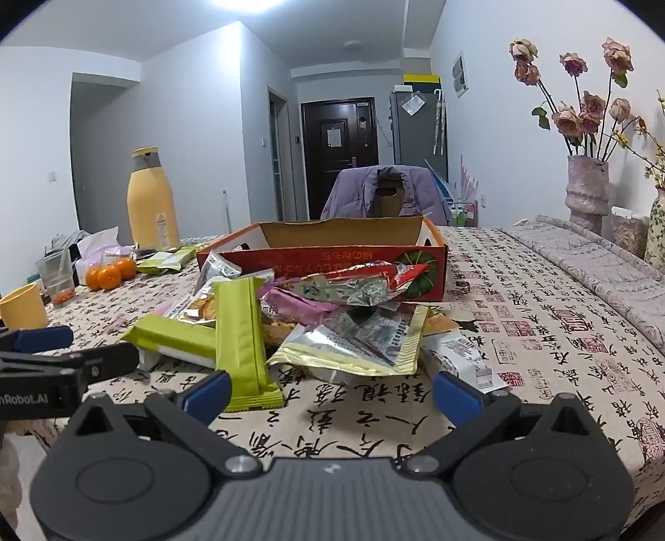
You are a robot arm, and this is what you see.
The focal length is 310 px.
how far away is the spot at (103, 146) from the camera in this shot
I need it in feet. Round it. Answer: 9 feet.
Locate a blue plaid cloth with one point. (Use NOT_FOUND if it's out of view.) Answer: NOT_FOUND
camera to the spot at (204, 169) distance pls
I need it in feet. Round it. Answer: 9 feet.
